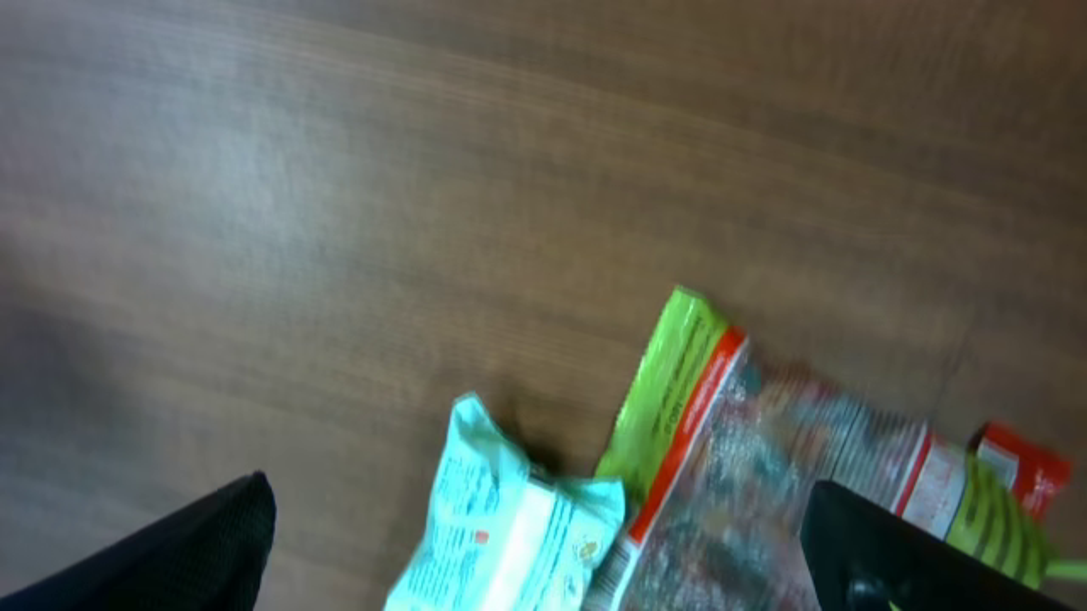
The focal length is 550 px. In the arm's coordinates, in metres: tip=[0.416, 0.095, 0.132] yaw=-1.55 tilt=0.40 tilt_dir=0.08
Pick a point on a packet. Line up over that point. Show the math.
Packet: at (522, 528)
Spot straight below the gripper: (547, 376)
Error right in the image ~ -0.009 m
Error up in the image ~ -0.053 m
Image right, in the arm's axes = (cos(yaw), sin(yaw)) = (cos(-1.55), sin(-1.55)) = (0.021, -1.000)
Image up, in the arm's axes = (-sin(yaw), cos(yaw)) = (1.000, 0.021)
Move = error right * image right + error up * image up = -0.009 * (0.021, -1.000) + (-0.053) * (1.000, 0.021) = (-0.053, 0.008) m
Goal = tip + move = (0.416, 0.095) + (-0.053, 0.008) = (0.363, 0.103) m
Distance to move = sqrt((-0.053)**2 + 0.008**2) = 0.054 m
Lined up already (within 0.02 m)? 0.054 >= 0.02, so no
